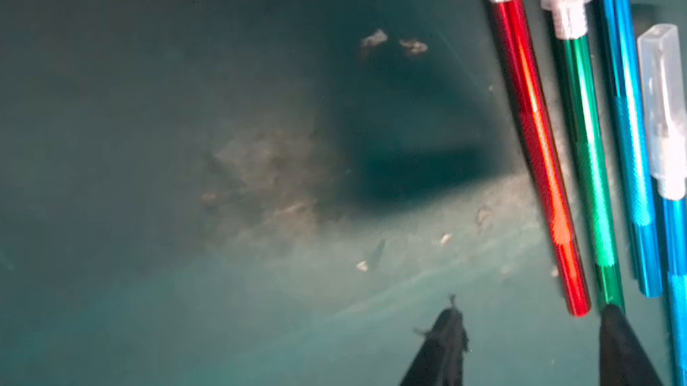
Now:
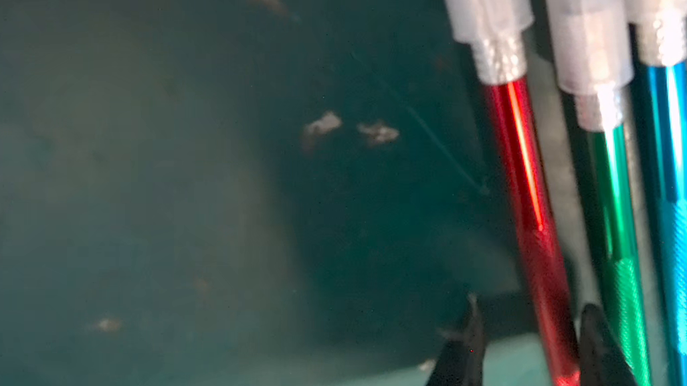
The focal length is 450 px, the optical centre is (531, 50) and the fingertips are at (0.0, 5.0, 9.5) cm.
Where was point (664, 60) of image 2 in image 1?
out of view
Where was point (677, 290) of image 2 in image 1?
[631, 169]
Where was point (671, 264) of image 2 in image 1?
[626, 148]
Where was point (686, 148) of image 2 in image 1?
[633, 55]
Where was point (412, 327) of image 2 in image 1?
[436, 200]
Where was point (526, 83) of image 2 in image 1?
[521, 2]
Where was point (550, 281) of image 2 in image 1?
[540, 157]
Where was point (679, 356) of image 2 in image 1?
[636, 228]
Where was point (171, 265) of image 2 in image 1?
[258, 148]
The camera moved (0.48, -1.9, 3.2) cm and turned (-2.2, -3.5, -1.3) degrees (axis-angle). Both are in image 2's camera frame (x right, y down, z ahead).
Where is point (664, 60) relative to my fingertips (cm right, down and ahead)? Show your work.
Same point in image 1: out of view, so can't triangulate
Depth ≈ 7.6 cm
Right of the camera = (x - centre x) · depth / focal length = (664 - 531) · 7.6 / 450 = 2.2 cm
Down from the camera = (y - centre y) · depth / focal length = (60 - 50) · 7.6 / 450 = 0.2 cm
Offset = (right, down, depth) - fingertips = (2.2, 0.2, 7.6) - (0.0, 5.0, 9.5) = (2.2, -4.8, -1.9) cm
If I closed now, would that point be between the fingertips? no
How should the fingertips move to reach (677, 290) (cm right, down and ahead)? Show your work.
Same point in image 1: (631, 169)
Lens distortion: small
With the camera's turn undone = (631, 169) rotated by (2.2, 3.5, 1.3) degrees = (657, 155)
Parallax in y = 155 - 290 = -135 px
Pixels from centre = 155 - 50 = 105 px
Depth = (focal length · move down - pixels from centre · move ahead) / parallax = (450 · (-1.9) - 105 · 3.2) / (-135) = (-855 - 336) / (-135) = -1191 / (-135) = 8.8 cm
Right of the camera ≈ 2.9 cm
Down from the camera ≈ 4.4 cm
Offset = (right, down, depth) - fingertips = (2.9, 4.4, 8.8) - (0.0, 5.0, 9.5) = (2.9, -0.6, -0.7) cm
If I closed now, would that point be between the fingertips? maybe
